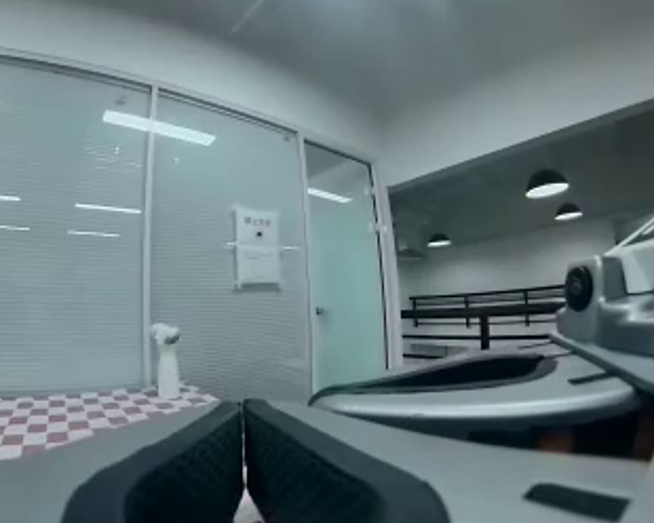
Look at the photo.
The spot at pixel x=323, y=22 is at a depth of 218cm.
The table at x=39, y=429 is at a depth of 66cm.
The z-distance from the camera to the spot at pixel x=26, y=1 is 87cm.
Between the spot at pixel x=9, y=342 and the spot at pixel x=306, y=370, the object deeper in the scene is the spot at pixel x=306, y=370.
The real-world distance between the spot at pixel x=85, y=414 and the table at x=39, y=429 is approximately 20cm.
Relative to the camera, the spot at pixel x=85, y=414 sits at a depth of 86cm.
